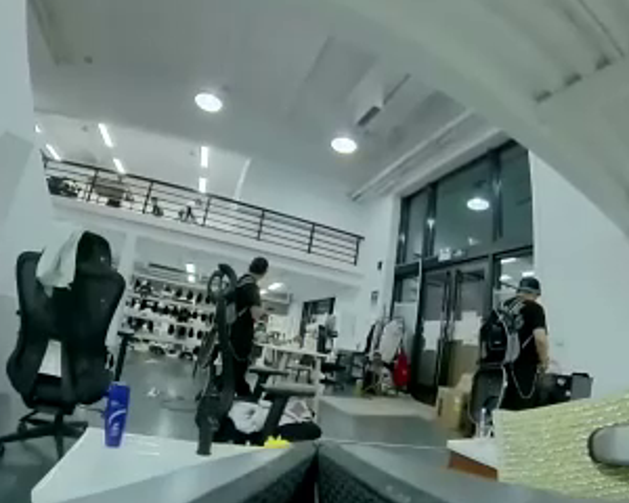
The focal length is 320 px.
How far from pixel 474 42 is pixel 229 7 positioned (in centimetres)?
381.2

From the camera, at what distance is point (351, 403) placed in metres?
4.155

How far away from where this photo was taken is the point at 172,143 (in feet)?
20.112

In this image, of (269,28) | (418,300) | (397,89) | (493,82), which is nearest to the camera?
(493,82)

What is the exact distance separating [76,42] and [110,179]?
2625 millimetres

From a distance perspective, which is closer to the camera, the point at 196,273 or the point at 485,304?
the point at 485,304

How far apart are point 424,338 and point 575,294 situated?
2.791 metres

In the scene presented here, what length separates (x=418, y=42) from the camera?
1.455m

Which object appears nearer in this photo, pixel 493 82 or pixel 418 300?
pixel 493 82

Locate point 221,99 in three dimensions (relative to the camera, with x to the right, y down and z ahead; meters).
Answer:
(-1.706, -2.863, 5.590)

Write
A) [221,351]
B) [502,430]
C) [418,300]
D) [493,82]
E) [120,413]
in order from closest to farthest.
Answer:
1. [502,430]
2. [120,413]
3. [221,351]
4. [493,82]
5. [418,300]

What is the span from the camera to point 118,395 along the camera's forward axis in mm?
704

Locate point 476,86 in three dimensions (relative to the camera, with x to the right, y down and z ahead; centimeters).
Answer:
(90.2, -94.4, 160.7)

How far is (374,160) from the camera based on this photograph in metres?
6.841

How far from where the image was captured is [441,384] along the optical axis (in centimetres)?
458.7

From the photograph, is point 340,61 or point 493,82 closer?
point 493,82

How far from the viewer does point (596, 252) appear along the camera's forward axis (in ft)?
9.241

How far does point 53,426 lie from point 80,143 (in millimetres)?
6174

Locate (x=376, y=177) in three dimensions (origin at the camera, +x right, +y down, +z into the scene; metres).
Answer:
(1.333, -1.627, 6.806)

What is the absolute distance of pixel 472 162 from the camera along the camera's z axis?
5477mm

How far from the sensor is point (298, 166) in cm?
689.6

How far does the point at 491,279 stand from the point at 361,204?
3836 mm

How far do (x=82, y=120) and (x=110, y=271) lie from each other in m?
6.004
